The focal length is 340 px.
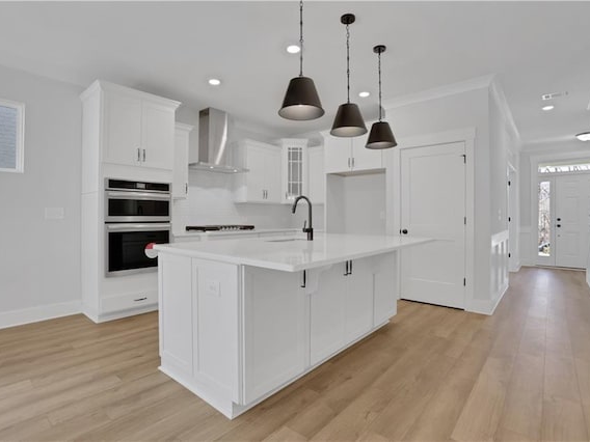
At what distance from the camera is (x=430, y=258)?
4.19 meters

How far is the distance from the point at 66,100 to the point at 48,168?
0.80m

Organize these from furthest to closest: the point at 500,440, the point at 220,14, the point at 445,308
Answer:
the point at 445,308 > the point at 220,14 > the point at 500,440

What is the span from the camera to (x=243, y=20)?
2.69 meters

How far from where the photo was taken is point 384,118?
472cm

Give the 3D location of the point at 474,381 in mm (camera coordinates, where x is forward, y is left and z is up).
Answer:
(2244, -1186, -1064)

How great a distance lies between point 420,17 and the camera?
104 inches

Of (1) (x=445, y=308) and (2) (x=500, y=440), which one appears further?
(1) (x=445, y=308)

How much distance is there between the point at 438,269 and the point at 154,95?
3.91 metres

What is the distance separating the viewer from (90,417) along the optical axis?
1800 millimetres

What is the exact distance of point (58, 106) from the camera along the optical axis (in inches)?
142

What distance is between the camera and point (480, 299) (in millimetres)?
3846

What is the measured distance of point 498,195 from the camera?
13.9ft

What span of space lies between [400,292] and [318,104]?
3.15 meters

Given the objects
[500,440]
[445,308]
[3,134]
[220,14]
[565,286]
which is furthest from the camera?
[565,286]

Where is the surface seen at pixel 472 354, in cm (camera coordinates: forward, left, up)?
(269, -141, -106)

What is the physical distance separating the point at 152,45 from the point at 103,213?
1.71 m

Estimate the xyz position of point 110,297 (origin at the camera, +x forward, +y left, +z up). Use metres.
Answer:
(3.47, 1.93, -0.80)

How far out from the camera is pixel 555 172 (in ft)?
24.0

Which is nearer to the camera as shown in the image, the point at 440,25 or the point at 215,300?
the point at 215,300

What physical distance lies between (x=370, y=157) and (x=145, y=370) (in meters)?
3.70

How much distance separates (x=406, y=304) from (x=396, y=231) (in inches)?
36.9

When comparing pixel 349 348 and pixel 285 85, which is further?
pixel 285 85
